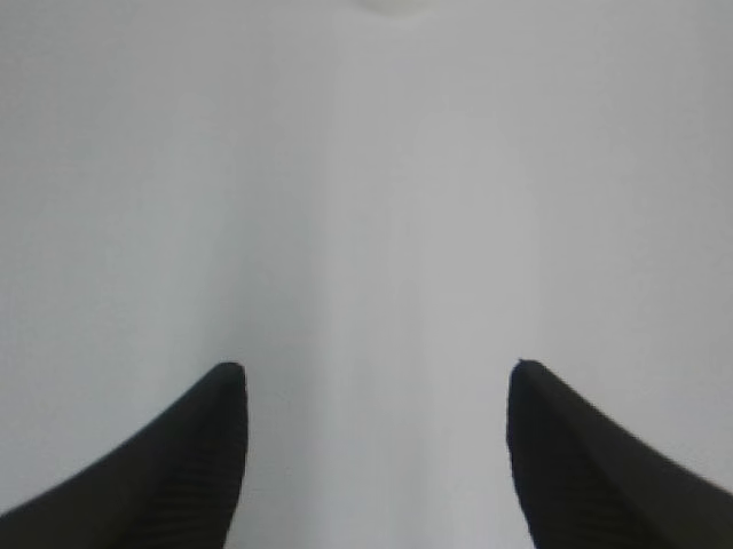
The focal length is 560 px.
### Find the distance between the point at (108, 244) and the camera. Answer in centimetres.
About 37 centimetres from the camera.

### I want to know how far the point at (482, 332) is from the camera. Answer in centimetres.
I'd estimate 34 centimetres.

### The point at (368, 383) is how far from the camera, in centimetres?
I'd say 33 centimetres.

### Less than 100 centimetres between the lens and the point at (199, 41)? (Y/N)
Y

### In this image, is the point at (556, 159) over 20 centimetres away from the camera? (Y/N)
Y

